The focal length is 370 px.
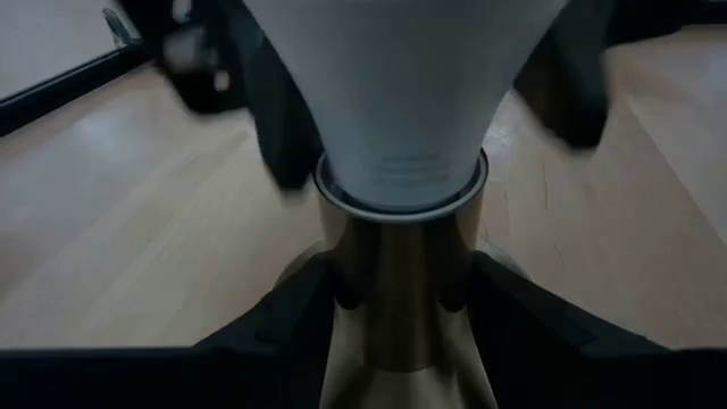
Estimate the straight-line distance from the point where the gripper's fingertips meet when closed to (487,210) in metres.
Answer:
0.09

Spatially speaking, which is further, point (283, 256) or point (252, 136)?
point (252, 136)

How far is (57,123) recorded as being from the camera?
1.029ft

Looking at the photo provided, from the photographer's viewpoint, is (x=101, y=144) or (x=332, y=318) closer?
(x=332, y=318)

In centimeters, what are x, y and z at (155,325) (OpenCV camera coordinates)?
(-8.7, 4.8, 14.9)

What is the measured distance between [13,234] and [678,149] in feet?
1.24

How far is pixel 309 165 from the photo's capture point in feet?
0.27

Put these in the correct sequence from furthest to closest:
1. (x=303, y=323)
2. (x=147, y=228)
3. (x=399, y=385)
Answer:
(x=147, y=228)
(x=399, y=385)
(x=303, y=323)

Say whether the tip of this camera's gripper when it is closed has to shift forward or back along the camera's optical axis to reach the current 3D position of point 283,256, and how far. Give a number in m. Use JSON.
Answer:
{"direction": "forward", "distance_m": 0.063}

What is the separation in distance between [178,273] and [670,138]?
0.28 metres

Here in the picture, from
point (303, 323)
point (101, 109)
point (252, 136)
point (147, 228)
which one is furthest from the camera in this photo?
point (101, 109)

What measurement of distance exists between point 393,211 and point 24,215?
251 millimetres

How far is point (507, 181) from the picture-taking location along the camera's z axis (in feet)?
0.66

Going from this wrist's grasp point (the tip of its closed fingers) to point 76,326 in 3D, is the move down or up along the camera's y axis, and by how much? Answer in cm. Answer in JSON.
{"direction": "down", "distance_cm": 3.1}

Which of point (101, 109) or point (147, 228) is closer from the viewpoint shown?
point (147, 228)

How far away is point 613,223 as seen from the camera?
168mm

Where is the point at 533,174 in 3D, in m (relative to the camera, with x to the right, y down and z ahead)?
(0.092, -0.018, 0.202)

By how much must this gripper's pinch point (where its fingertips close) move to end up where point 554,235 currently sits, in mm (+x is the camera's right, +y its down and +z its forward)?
(76, -6, 57)

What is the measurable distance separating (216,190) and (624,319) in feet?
0.68

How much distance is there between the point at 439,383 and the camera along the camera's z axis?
11.5cm

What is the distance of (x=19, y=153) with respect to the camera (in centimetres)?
27.6

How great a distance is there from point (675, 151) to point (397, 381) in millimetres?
206

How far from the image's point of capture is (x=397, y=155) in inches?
2.58

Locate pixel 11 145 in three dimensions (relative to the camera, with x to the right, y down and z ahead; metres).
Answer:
(-0.279, -0.048, 0.287)

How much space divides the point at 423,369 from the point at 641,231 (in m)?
0.12

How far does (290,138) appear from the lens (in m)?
0.08

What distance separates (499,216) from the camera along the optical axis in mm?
180
